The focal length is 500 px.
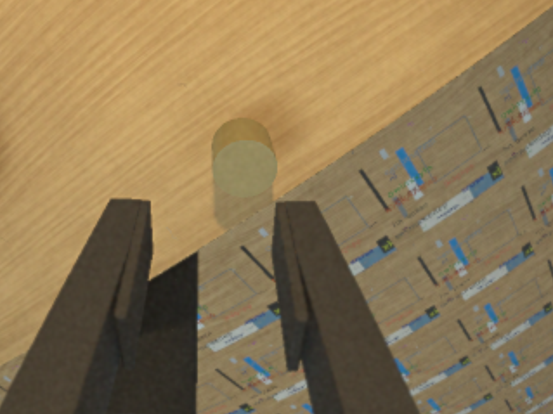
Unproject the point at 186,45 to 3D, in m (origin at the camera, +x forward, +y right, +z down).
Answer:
(0.229, -0.043, -0.077)

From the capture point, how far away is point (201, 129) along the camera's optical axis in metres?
0.254

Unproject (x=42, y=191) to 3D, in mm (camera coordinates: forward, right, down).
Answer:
(262, -131, -7)

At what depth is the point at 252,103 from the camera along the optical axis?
9.84 inches

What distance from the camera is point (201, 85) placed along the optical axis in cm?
24.1

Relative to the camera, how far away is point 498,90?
3.990 ft

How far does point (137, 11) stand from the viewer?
21.6cm

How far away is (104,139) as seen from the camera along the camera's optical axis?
250mm

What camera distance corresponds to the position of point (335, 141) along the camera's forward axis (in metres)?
0.268

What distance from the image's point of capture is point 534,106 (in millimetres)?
1257
